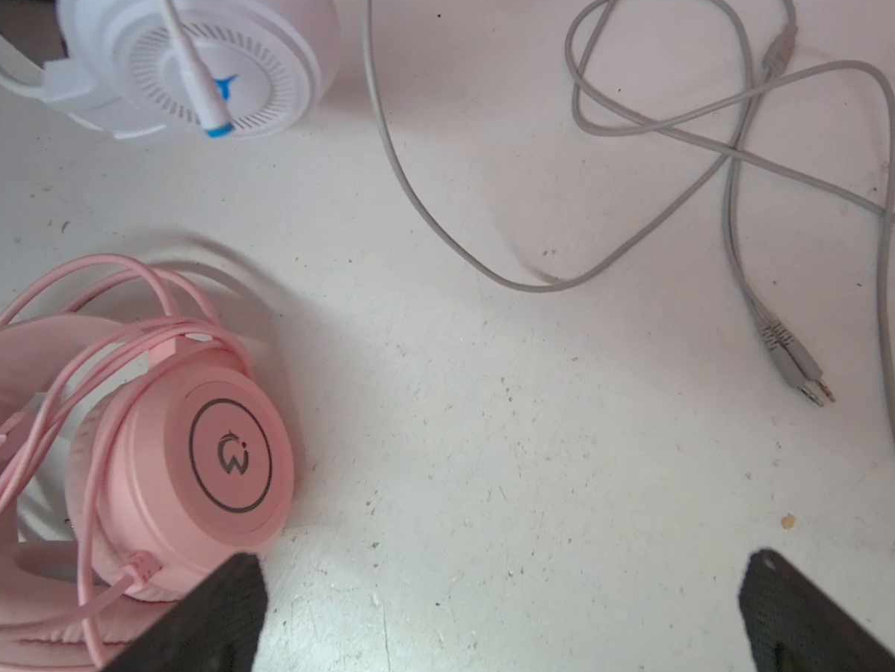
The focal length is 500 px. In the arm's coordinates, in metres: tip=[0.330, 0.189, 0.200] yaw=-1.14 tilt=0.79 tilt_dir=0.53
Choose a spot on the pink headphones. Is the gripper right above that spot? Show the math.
Pink headphones: at (179, 460)
Spot straight below the gripper: (534, 504)
Error right in the image ≈ -0.146 m
Error up in the image ≈ 0.023 m
Image right, in the arm's axes = (cos(yaw), sin(yaw)) = (cos(-1.14), sin(-1.14)) = (0.418, -0.909)
Image up, in the arm's axes = (-sin(yaw), cos(yaw)) = (0.909, 0.418)
Move = error right × image right + error up × image up = -0.146 × (0.418, -0.909) + 0.023 × (0.909, 0.418) = (-0.040, 0.142) m
New position = tip + move = (0.330, 0.189) + (-0.040, 0.142) = (0.290, 0.331) m
Length of the move = √((-0.040)² + 0.142²) = 0.148 m
Lined up (within 0.02 m)? 0.148 ≥ 0.02, so no
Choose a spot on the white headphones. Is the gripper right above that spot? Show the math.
White headphones: at (199, 28)
Spot straight below the gripper: (534, 504)
Error right in the image ≈ -0.116 m
Error up in the image ≈ 0.169 m
Image right, in the arm's axes = (cos(yaw), sin(yaw)) = (cos(-1.14), sin(-1.14)) = (0.418, -0.909)
Image up, in the arm's axes = (-sin(yaw), cos(yaw)) = (0.909, 0.418)
Move = error right × image right + error up × image up = -0.116 × (0.418, -0.909) + 0.169 × (0.909, 0.418) = (0.105, 0.176) m
New position = tip + move = (0.330, 0.189) + (0.105, 0.176) = (0.435, 0.365) m
Length of the move = √(0.105² + 0.176²) = 0.205 m
Lined up (within 0.02 m)? 0.205 ≥ 0.02, so no
